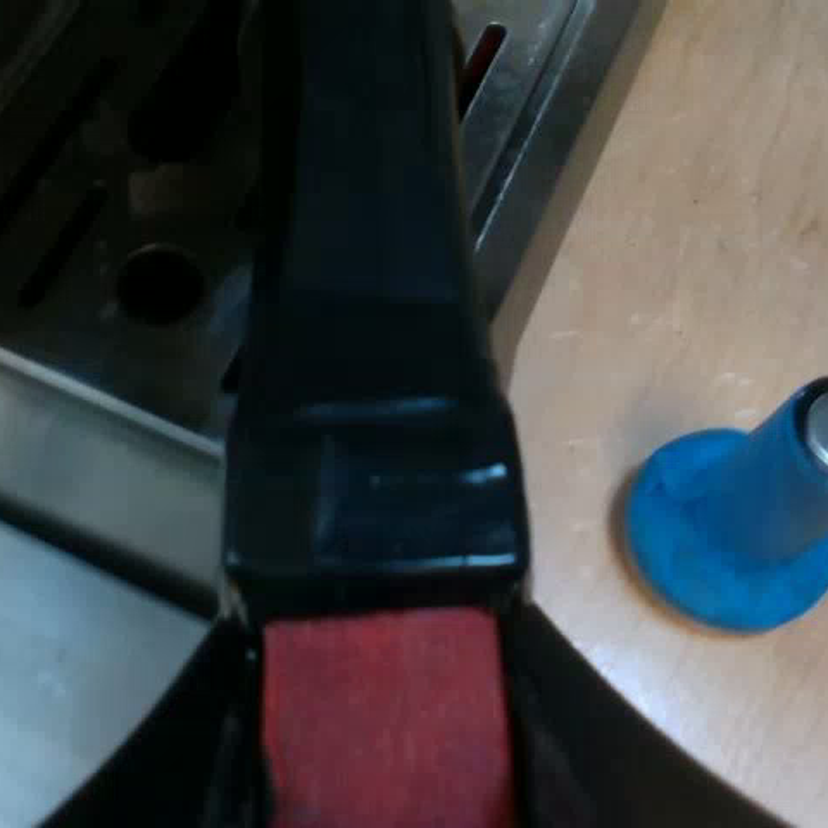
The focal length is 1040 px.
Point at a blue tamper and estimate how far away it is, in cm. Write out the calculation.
Position in the image: (752, 518)
Edge pixels: (733, 429), (808, 609)
Span in the image = sqrt((808 - 733)**2 + (609 - 429)**2) = 195 px
Actual span ~ 4.6 cm
Depth = focal length * actual span / span in the image = 1040 * 4.6 / 195 = 24.5 cm
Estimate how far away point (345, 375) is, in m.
0.096
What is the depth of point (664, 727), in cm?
24.8
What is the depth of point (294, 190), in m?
0.104
